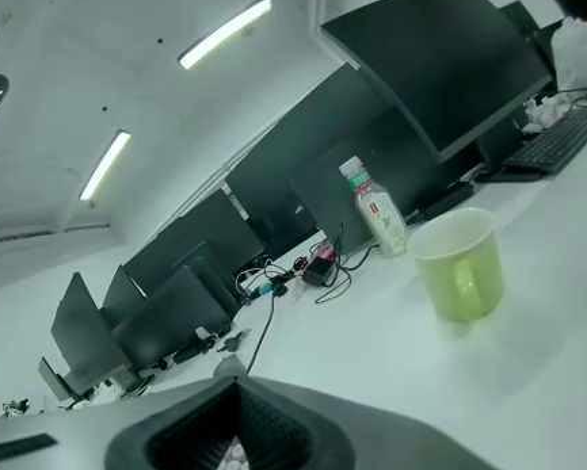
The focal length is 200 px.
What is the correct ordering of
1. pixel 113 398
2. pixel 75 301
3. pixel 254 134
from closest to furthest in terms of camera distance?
pixel 75 301, pixel 113 398, pixel 254 134

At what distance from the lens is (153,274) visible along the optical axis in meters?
0.69

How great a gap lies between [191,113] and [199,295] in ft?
11.47

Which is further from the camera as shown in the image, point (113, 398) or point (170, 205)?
point (170, 205)

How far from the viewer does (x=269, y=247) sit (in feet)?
2.76

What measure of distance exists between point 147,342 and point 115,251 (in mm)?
3666

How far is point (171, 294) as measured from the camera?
579 millimetres

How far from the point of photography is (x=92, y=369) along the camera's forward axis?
0.38 m

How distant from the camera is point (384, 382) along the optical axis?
0.18 m

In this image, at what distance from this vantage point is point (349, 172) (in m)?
0.40

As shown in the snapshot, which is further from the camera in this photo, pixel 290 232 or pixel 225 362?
pixel 290 232

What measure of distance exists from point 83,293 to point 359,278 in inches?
27.73

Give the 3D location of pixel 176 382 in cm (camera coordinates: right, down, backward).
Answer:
(-30.1, 40.0, -40.4)

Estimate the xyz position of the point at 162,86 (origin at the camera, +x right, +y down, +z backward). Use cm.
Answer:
(-159.2, -209.6, -214.1)

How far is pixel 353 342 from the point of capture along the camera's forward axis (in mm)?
262

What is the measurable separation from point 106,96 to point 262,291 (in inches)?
117.18

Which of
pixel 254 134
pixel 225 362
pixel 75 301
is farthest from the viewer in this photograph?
pixel 254 134

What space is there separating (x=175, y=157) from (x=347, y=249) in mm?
3527

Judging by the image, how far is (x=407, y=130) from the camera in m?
0.48

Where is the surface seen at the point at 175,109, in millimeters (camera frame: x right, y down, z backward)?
(-1652, -2004, -2608)

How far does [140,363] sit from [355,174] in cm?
107.3

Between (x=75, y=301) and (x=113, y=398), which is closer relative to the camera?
(x=75, y=301)

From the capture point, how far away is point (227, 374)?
300 millimetres
